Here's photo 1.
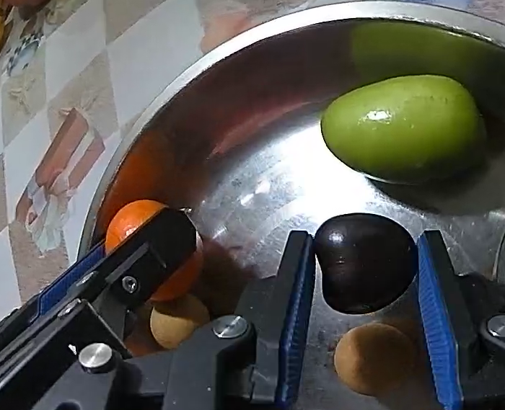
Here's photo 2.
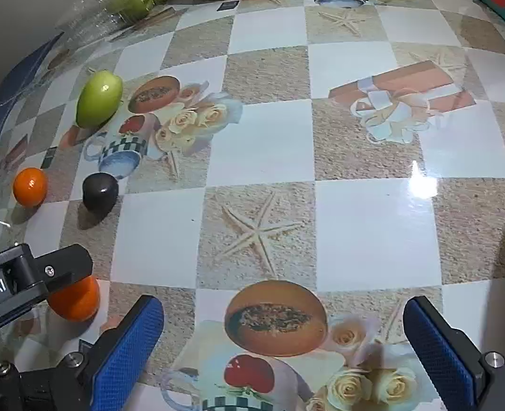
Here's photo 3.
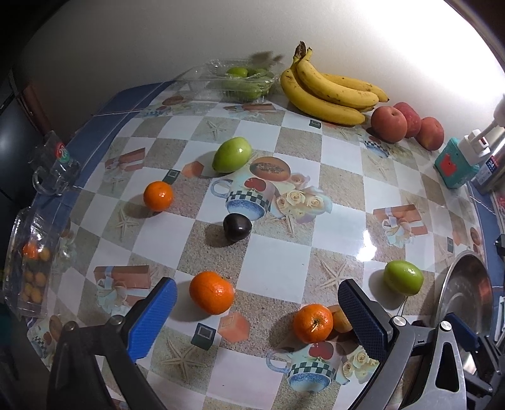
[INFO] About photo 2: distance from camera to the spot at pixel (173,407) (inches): 5.3
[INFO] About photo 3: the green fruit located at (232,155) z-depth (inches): 8.7
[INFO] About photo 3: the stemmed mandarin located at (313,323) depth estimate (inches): 5.6
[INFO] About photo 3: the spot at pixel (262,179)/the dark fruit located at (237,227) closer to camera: dark fruit located at (237,227)
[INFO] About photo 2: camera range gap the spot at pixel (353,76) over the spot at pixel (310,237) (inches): 1.3
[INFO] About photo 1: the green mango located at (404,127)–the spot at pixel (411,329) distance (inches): 2.8
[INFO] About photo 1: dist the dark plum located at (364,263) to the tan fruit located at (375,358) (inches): 1.6
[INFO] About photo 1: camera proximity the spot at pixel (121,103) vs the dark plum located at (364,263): dark plum located at (364,263)
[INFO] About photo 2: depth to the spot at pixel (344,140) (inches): 6.6
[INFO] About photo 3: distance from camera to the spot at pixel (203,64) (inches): 13.1
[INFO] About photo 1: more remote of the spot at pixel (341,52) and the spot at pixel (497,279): spot at pixel (341,52)
